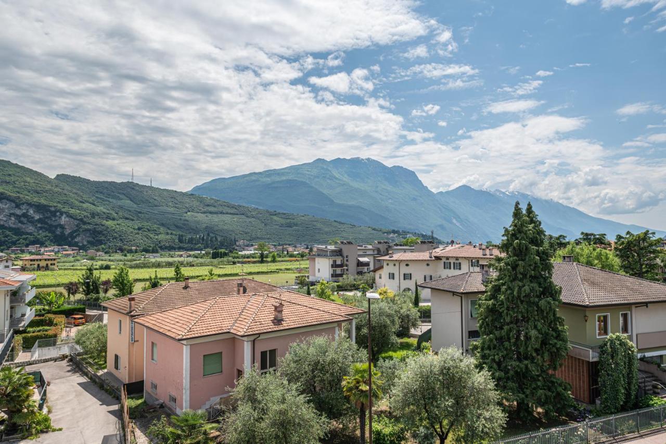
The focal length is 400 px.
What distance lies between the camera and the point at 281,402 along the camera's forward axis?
14.4m

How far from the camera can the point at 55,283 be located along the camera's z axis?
3123 inches

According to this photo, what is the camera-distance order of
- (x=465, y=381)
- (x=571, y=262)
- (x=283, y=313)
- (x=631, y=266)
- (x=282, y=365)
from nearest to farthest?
(x=465, y=381), (x=282, y=365), (x=283, y=313), (x=571, y=262), (x=631, y=266)

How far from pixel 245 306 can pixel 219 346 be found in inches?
133

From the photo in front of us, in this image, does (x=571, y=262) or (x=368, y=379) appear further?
(x=571, y=262)

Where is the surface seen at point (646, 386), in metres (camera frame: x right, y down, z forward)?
(16.91, 8.88, 21.36)

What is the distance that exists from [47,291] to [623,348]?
82022 mm

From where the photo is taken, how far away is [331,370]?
17156mm

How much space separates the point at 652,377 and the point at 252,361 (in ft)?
73.2

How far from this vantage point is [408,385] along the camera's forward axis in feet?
50.7

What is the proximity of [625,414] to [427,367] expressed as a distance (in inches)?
390

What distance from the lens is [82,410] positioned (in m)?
22.3

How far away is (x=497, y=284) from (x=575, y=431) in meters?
7.01

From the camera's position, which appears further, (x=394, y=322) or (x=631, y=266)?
(x=631, y=266)

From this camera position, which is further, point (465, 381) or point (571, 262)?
point (571, 262)

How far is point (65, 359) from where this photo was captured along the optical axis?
113ft

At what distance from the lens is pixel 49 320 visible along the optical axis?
151 ft

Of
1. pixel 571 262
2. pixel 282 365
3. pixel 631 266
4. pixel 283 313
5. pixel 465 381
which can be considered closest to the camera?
pixel 465 381

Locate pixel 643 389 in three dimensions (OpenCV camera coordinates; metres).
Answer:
(16.36, 8.79, 20.88)

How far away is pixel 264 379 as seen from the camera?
15.8m

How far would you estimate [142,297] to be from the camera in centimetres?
2705

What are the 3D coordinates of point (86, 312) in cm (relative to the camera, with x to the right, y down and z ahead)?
(-3469, 1271, 5575)

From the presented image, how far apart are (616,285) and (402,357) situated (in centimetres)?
1382
